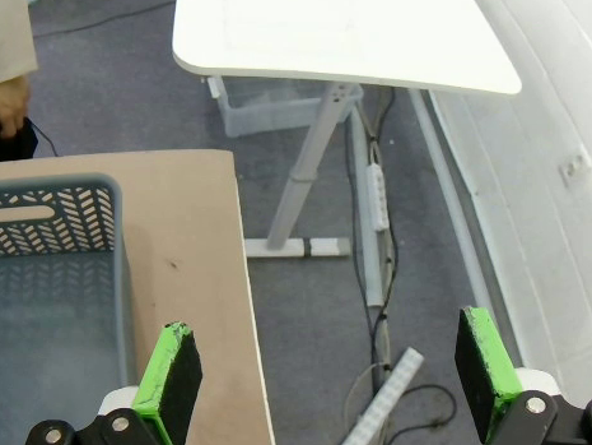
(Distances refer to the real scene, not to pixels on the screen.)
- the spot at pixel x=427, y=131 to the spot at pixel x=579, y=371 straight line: 3.7 ft
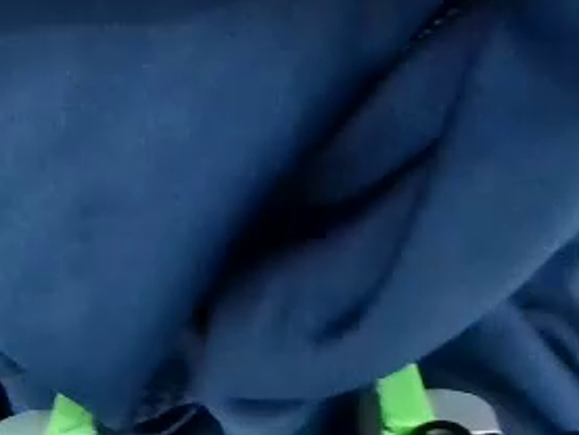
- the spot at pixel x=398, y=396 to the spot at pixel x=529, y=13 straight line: 0.2 ft
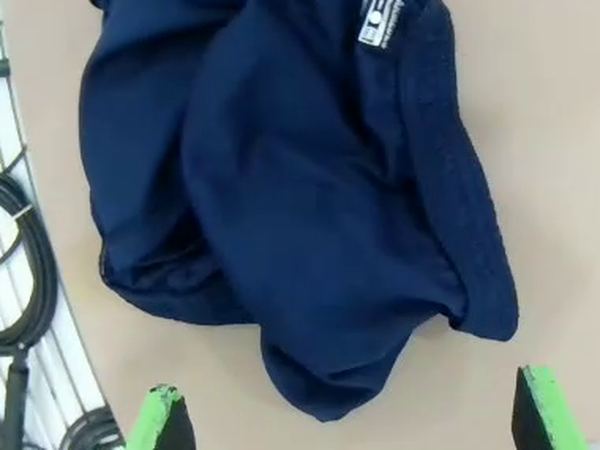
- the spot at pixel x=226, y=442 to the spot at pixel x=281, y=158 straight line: 0.6 ft
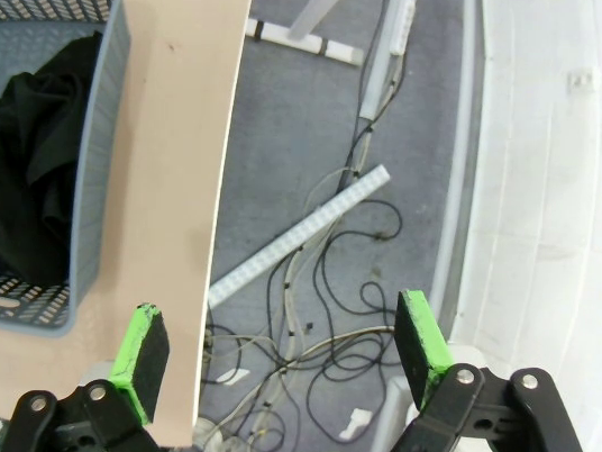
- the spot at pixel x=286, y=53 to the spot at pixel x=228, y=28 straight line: 3.2 ft
